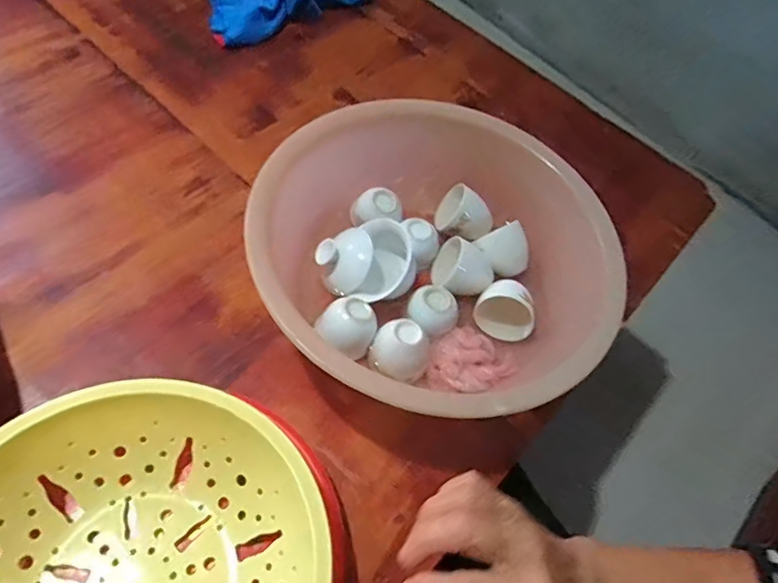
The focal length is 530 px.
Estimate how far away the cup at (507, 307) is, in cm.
52.8
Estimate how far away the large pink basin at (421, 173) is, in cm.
49.2
